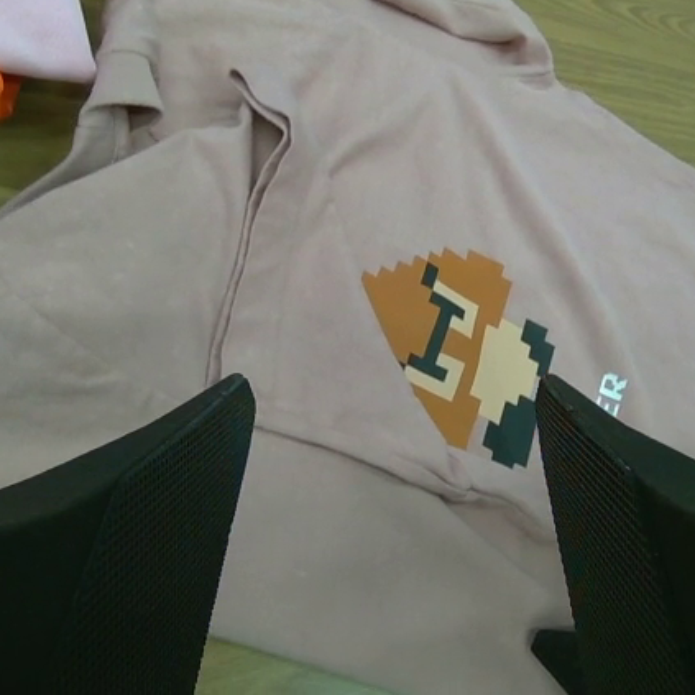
Input: How far away from the fingertips is the cloth near [335, 189]?
Output: around 7.5 inches
